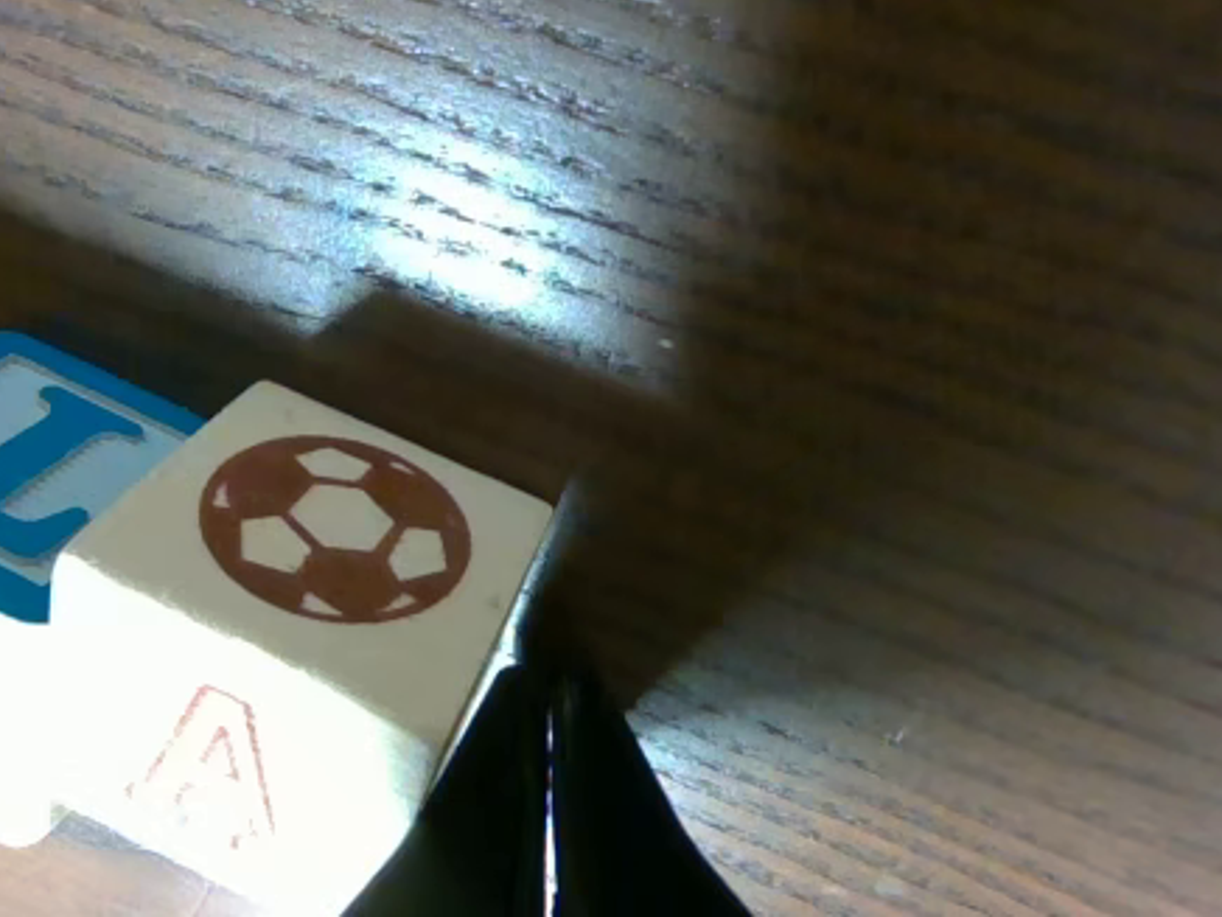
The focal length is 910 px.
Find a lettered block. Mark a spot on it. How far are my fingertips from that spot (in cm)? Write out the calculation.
Where the fingertips would meet: pixel (533, 742), depth ≈ 9.5 cm
Lettered block: pixel (284, 593), depth ≈ 6.8 cm
Forward = object depth - fingertip depth = 6.8 - 9.5 = -2.7 cm
Right of the fingertips ≈ -1.9 cm
Down from the fingertips ≈ -2.1 cm
Distance = √(forward² + right² + down²) = √((-2.7)² + (-1.9)² + (-2.1)²) = 3.9 cm
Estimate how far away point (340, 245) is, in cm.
7.9
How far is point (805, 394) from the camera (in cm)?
7.4
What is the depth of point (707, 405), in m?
0.077
